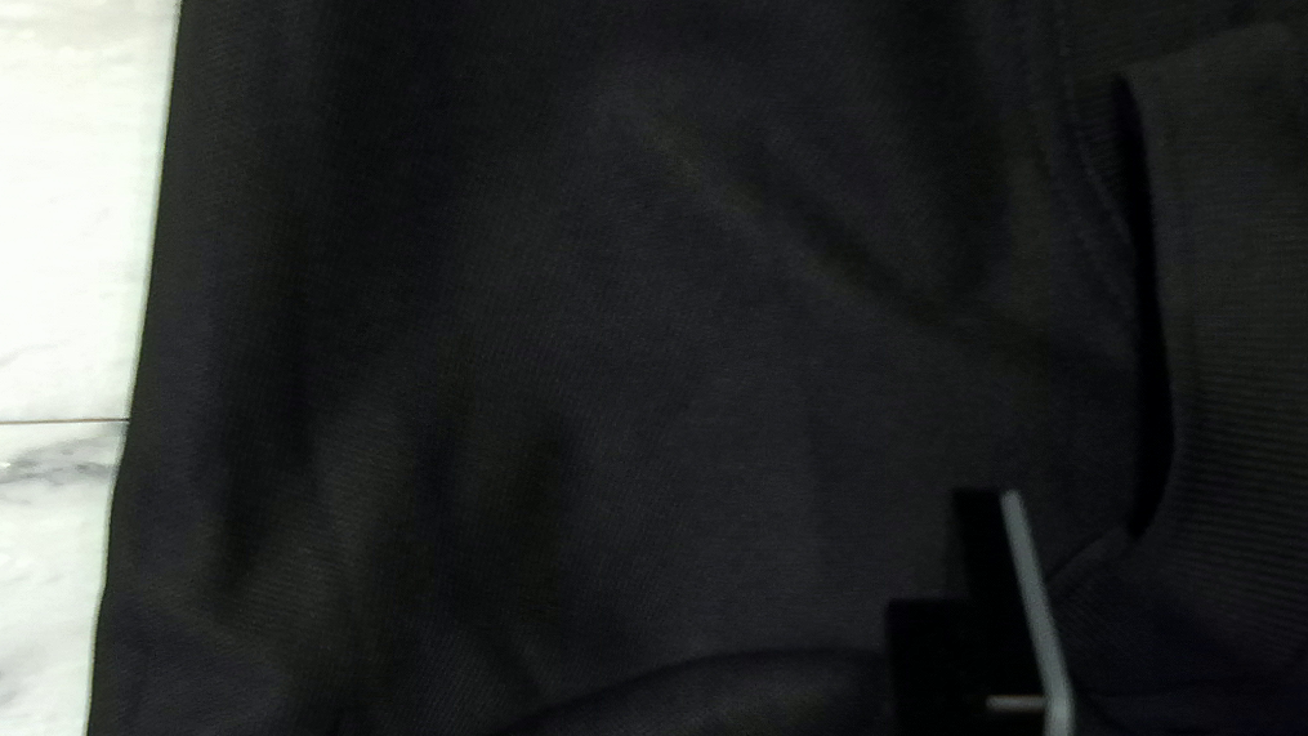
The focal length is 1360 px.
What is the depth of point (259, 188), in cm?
16.3
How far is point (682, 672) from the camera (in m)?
0.218
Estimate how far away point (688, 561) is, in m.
0.207
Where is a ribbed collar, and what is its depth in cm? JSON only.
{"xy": [1289, 339], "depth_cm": 18.0}
